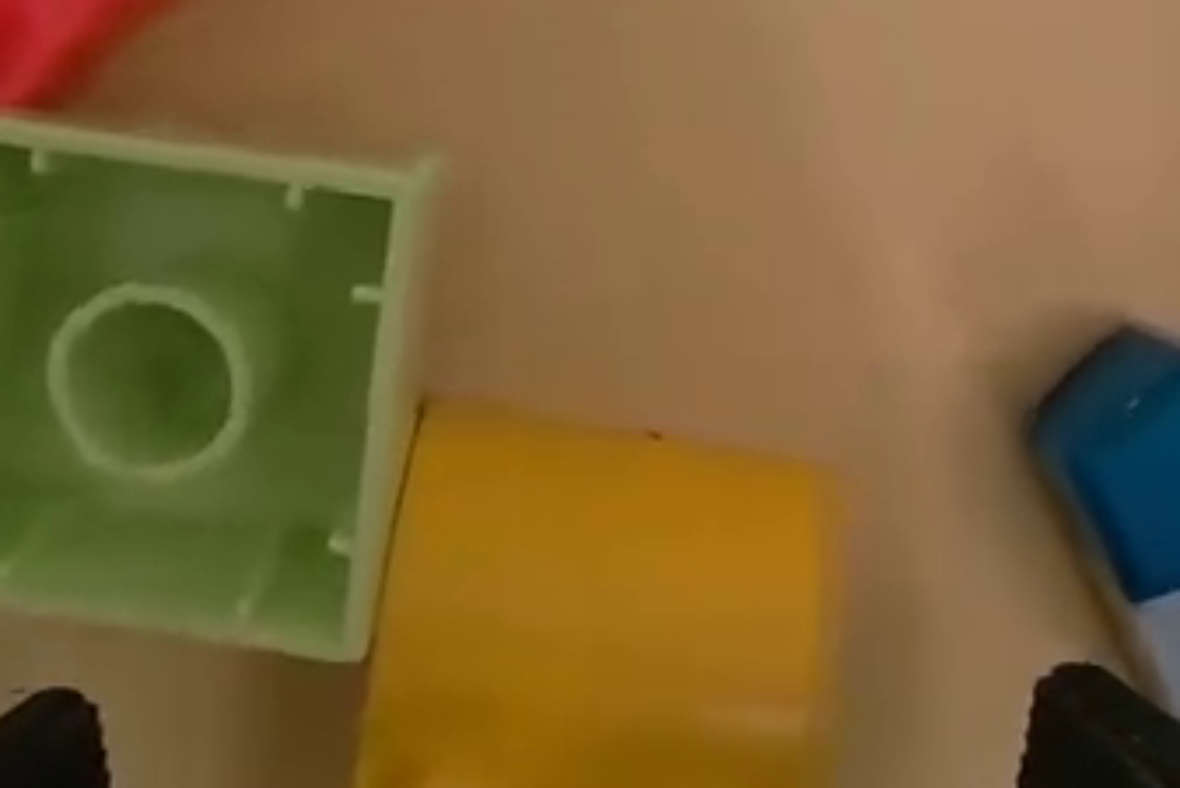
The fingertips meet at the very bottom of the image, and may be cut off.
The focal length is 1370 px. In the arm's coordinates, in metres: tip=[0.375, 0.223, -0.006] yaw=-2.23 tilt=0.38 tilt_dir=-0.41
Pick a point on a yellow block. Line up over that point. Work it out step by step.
Yellow block: at (590, 614)
Spot straight below the gripper: (565, 754)
Gap right in the picture ≈ 0.001 m
Gap up in the picture ≈ 0.010 m
Picture right, in the arm's axes = (cos(yaw), sin(yaw)) = (cos(-2.23), sin(-2.23)) = (-0.612, -0.790)
Picture up, in the arm's axes = (-sin(yaw), cos(yaw)) = (0.790, -0.612)
Move = gap right × picture right + gap up × picture up = 0.001 × (-0.612, -0.790) + 0.010 × (0.790, -0.612) = (0.007, -0.007) m
New position = tip + move = (0.375, 0.223) + (0.007, -0.007) = (0.382, 0.216) m
Length of the move = √(0.007² + (-0.007)²) = 0.010 m
Lined up before moving (within 0.02 m)? 0.010 < 0.02, so yes
